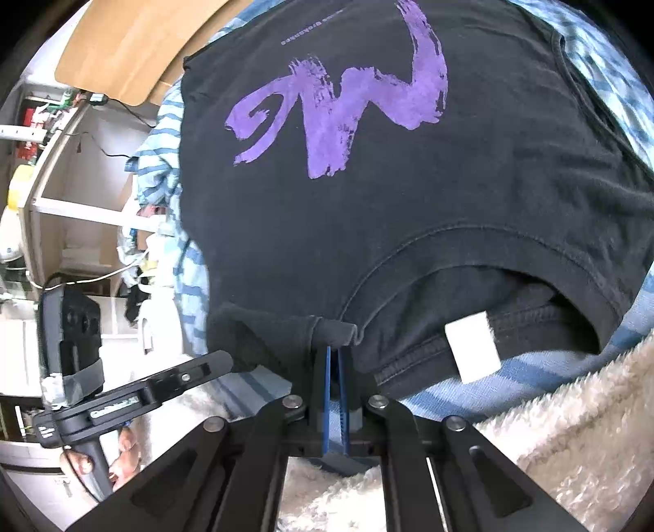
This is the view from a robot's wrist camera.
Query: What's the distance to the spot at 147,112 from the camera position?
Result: Approx. 46.3 centimeters.
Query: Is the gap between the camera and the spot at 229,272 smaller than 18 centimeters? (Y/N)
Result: N.
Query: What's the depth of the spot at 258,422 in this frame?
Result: Approx. 6.8 centimeters.
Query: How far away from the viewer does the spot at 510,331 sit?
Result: Approx. 11.4 centimeters.
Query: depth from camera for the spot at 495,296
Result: Approx. 12.2 centimeters.
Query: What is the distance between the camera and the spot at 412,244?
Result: Approx. 14.8 centimeters.
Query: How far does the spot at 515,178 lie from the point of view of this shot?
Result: Approx. 11.5 centimeters.
